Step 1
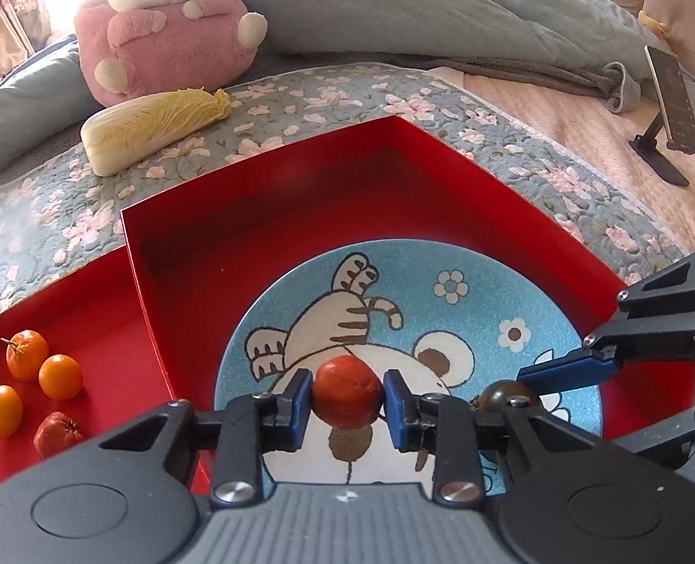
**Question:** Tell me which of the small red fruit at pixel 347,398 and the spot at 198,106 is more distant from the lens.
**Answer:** The spot at 198,106

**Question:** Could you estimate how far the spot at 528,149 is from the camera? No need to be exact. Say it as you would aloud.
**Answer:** Forty centimetres

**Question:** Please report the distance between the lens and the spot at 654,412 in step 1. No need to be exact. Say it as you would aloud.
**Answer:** Eighteen centimetres

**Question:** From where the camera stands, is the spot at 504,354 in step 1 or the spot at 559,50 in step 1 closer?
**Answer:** The spot at 504,354 in step 1

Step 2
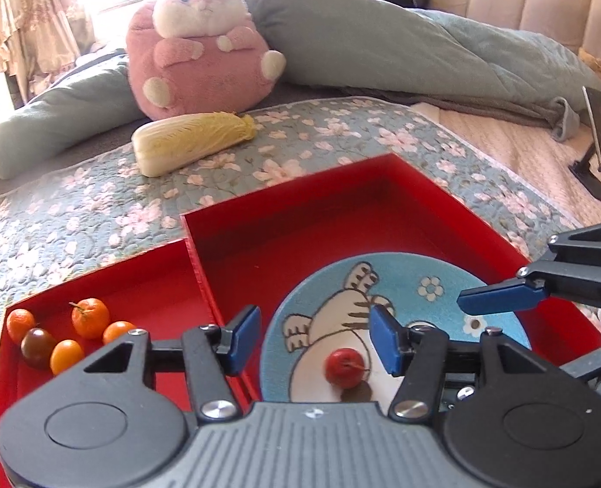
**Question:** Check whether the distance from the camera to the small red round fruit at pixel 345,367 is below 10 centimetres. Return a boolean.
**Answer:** False

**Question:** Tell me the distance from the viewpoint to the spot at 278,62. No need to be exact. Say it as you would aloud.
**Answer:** Fifty-six centimetres

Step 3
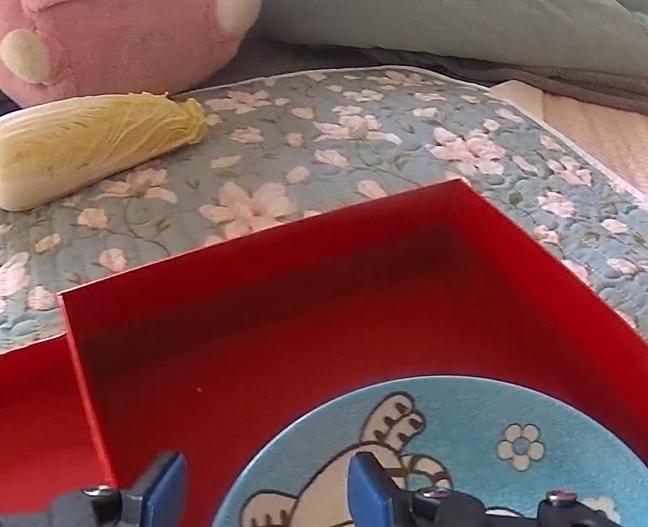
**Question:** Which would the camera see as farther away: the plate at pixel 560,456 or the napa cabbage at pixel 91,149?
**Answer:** The napa cabbage

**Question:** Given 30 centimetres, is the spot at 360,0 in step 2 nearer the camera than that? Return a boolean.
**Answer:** False

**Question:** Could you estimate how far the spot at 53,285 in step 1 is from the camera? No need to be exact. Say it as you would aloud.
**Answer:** Twenty-three centimetres

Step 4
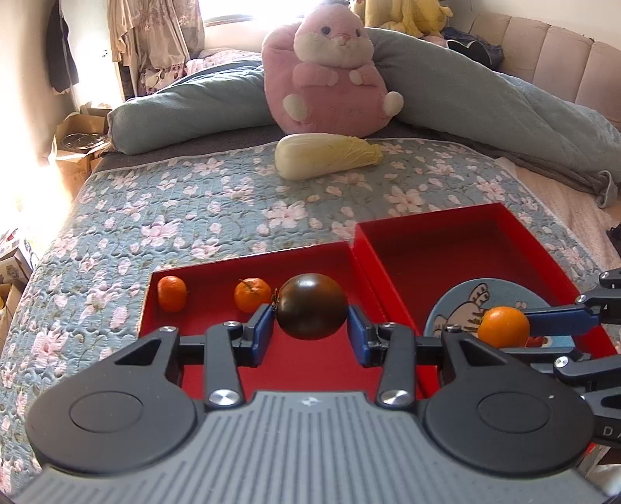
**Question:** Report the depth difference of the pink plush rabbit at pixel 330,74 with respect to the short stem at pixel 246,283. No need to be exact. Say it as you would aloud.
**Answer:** Twenty-seven centimetres

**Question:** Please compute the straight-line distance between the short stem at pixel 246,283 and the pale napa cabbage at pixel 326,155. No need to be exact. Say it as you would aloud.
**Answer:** Thirty centimetres

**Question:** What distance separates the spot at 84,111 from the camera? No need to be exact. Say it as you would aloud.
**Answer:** One hundred forty-five centimetres

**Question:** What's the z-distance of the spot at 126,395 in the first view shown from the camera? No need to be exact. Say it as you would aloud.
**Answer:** Twenty-one centimetres

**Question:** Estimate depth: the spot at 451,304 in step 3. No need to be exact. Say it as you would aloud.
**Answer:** Thirty-four centimetres

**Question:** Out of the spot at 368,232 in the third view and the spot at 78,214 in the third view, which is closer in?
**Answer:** The spot at 368,232 in the third view

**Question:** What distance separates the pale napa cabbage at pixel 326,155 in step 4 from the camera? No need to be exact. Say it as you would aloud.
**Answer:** Forty-nine centimetres

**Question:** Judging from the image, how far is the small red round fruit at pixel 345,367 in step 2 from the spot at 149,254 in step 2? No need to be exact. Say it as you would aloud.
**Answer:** Twenty-one centimetres

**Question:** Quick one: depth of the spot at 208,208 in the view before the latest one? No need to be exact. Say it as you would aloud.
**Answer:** Forty-three centimetres

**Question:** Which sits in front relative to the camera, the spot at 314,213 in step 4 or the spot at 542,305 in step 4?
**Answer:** The spot at 542,305 in step 4

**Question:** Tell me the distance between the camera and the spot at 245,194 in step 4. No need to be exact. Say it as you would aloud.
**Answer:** Forty-eight centimetres

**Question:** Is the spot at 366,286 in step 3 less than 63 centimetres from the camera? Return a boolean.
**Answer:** True

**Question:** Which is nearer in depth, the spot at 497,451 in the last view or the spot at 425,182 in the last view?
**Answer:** The spot at 497,451 in the last view

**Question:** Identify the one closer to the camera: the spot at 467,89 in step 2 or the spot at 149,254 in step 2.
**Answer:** The spot at 149,254 in step 2

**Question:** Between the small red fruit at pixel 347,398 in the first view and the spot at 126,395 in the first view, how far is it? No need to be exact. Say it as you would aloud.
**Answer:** Sixteen centimetres

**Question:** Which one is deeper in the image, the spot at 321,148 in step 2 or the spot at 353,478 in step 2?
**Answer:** The spot at 321,148 in step 2

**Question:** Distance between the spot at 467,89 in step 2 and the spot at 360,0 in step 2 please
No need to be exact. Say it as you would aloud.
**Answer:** Thirty-four centimetres

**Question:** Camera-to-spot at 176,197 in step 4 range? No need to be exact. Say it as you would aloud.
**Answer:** Forty-eight centimetres

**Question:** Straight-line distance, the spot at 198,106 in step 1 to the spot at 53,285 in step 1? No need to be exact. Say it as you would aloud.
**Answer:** Twenty-nine centimetres

